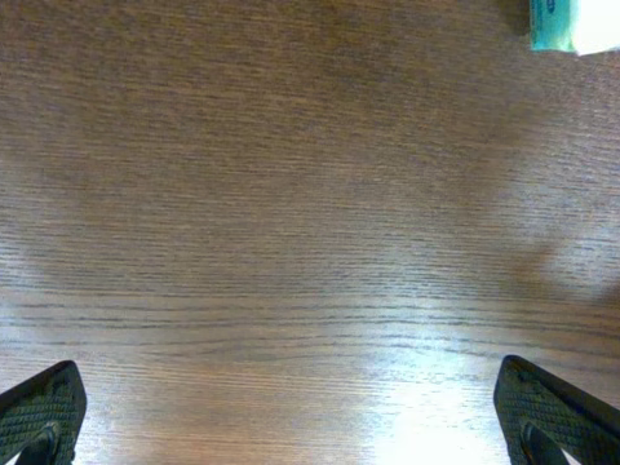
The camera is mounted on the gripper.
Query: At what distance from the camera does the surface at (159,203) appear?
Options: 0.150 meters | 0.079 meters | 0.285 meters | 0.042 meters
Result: 0.150 meters
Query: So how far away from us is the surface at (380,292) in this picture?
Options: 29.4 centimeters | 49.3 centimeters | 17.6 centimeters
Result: 17.6 centimeters
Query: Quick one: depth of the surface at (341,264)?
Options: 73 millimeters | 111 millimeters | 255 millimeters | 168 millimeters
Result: 168 millimeters
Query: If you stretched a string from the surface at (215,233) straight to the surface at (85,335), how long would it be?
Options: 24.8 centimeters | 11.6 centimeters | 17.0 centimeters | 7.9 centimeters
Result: 7.9 centimeters
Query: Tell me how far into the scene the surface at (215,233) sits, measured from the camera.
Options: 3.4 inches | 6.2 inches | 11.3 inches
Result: 6.2 inches
